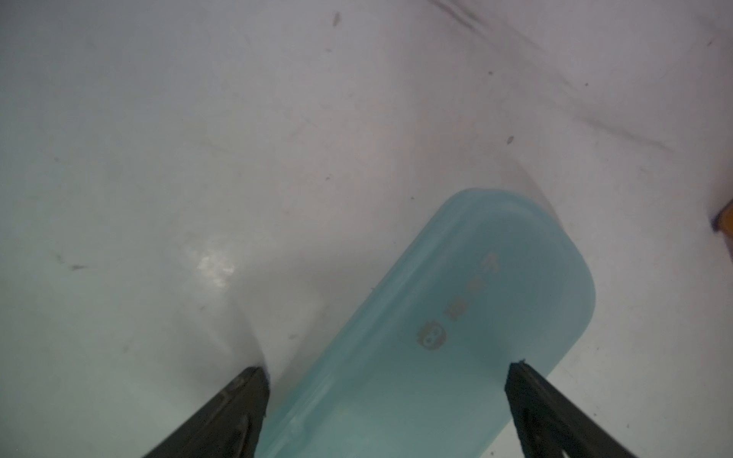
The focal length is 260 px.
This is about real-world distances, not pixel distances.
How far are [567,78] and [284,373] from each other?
0.486 ft

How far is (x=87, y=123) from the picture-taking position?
7.1 centimetres

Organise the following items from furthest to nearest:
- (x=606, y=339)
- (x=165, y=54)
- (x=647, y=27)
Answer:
1. (x=606, y=339)
2. (x=647, y=27)
3. (x=165, y=54)

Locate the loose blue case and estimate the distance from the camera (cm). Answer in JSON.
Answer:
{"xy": [456, 297], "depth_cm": 10.3}

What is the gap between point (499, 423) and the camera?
12.0 cm

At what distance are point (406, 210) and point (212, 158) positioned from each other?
0.212 ft

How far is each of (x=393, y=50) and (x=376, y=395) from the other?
118 mm

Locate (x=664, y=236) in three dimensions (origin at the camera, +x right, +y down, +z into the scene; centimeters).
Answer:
(13.5, 0.3, 12.0)

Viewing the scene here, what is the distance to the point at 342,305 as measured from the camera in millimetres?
96

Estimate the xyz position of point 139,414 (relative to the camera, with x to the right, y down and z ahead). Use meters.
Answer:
(-0.083, 0.060, 0.089)

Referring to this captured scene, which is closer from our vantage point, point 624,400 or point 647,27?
point 647,27

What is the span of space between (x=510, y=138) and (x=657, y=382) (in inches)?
6.27

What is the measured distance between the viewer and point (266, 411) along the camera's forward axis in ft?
0.331

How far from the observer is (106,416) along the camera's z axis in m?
0.087

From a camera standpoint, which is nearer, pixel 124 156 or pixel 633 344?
pixel 124 156

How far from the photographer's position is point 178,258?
82 millimetres

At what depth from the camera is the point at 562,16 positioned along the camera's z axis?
91 mm

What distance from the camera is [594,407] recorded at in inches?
5.35
